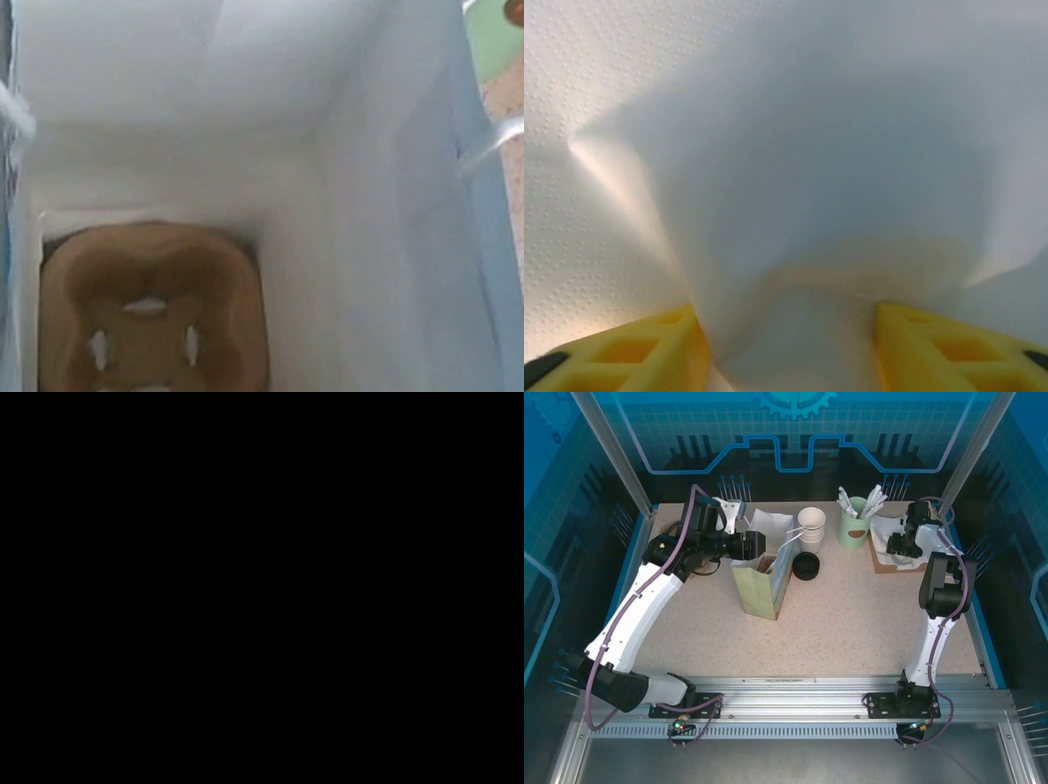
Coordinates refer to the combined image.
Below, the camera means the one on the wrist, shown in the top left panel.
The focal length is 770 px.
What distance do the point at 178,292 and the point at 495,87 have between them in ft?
0.93

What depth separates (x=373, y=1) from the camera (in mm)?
228

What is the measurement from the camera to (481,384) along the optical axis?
0.578 feet

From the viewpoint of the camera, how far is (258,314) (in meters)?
0.39

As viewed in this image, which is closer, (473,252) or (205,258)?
(473,252)

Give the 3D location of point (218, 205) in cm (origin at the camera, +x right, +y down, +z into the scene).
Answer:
(-2.0, 0.5, 37.6)

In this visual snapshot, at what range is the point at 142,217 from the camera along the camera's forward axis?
389 millimetres

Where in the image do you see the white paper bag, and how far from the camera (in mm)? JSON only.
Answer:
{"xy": [233, 36], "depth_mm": 238}

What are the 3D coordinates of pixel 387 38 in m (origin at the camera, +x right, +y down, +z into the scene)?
(0.039, -0.048, 0.237)

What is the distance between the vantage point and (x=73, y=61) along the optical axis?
24.4cm

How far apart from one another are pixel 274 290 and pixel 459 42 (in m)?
0.20

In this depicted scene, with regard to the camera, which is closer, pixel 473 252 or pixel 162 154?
pixel 473 252

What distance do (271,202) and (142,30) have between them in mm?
148

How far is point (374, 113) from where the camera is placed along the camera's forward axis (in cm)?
24.9

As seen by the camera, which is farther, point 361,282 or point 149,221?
point 149,221

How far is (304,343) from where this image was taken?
1.081 ft

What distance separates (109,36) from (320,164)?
0.11 metres

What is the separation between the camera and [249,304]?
0.39 meters
